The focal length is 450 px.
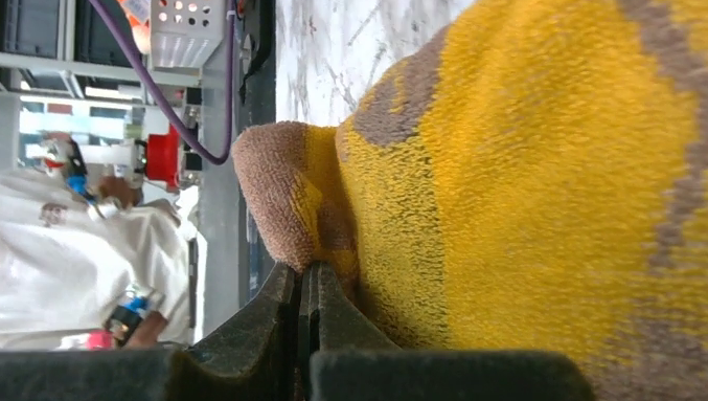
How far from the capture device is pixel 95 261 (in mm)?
1034

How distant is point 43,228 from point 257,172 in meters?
1.112

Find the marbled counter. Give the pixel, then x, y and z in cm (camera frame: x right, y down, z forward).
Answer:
[341,20], at (-0.6, -7.8, 19.7)

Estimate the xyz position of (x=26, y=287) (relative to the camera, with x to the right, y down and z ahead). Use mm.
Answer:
(-733, 194, 957)

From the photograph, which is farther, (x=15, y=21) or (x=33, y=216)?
(x=15, y=21)

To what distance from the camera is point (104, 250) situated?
103.9cm

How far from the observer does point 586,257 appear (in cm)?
6.8

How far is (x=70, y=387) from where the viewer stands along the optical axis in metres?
0.030

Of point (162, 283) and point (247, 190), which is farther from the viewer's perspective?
point (162, 283)

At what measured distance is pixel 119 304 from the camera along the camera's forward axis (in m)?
1.050

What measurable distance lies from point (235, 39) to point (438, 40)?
408mm

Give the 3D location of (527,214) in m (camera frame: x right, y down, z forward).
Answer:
(0.029, 0.002, 0.077)

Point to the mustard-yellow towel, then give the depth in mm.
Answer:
(528, 166), 77 mm

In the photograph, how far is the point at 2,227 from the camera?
97.6 cm

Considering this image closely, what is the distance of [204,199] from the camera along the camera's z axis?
2.323ft

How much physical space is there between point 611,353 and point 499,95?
4.3 cm

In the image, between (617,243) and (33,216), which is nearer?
(617,243)

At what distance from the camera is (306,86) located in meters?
0.241

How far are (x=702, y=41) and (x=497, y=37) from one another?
0.031m
